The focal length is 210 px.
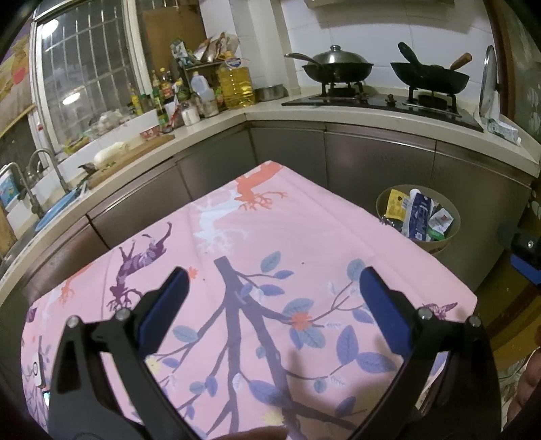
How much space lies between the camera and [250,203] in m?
0.460

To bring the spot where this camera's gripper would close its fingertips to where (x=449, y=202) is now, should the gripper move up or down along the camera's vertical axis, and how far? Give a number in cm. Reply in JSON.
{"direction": "up", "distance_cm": 6.3}

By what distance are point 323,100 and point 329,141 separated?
0.210 m

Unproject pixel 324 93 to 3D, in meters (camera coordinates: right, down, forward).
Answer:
(0.226, -0.546, 0.816)

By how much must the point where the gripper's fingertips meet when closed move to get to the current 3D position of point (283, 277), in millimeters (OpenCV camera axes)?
(14, 58, 167)

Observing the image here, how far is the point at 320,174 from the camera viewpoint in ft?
2.538

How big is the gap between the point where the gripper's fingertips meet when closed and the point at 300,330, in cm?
15.4

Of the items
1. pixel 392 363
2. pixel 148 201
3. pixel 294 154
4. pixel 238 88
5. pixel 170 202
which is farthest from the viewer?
pixel 238 88

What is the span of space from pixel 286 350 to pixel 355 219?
0.803 ft

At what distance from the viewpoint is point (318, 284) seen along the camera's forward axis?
0.278 metres

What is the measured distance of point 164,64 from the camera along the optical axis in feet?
2.966

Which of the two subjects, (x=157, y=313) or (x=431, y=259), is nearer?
(x=157, y=313)

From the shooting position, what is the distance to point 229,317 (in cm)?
25.9

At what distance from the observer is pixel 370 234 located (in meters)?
0.322

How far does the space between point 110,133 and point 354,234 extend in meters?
1.210

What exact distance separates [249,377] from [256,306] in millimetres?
101

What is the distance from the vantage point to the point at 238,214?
43.6 centimetres

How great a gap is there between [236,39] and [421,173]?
3.857 ft

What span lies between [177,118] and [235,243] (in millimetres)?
926

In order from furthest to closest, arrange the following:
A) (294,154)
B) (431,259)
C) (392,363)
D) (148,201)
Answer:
1. (294,154)
2. (148,201)
3. (431,259)
4. (392,363)

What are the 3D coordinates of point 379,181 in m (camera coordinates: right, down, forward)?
(0.345, -0.107, 0.614)

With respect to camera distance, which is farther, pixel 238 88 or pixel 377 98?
pixel 238 88

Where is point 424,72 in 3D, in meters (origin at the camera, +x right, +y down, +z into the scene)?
(0.456, -0.428, 0.393)

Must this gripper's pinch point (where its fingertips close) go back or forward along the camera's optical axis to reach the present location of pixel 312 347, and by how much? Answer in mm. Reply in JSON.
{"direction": "forward", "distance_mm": 82}

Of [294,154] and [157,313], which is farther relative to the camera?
[294,154]

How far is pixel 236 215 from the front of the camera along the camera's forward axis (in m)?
0.434

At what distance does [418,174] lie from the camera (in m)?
0.502
